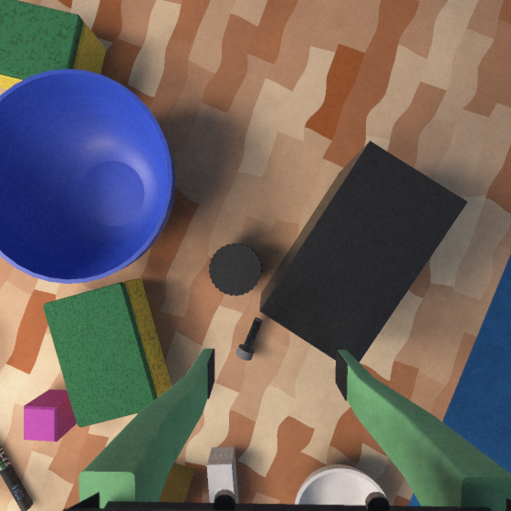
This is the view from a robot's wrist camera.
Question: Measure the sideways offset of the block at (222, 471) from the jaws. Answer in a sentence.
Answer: The lateral shift required before the jaws line up with the block at (222, 471) is 0.040 metres left.

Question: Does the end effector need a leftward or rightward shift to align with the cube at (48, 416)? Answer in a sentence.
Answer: With the gripper as reference, the cube at (48, 416) sits to the left.

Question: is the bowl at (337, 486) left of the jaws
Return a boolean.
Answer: False

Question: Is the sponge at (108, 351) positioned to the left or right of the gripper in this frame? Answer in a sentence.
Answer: Aligning the TCP with the sponge at (108, 351) requires a shift to the left.

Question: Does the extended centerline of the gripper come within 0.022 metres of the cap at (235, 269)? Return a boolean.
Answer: False

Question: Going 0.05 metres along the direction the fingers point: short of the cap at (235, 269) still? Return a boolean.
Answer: True

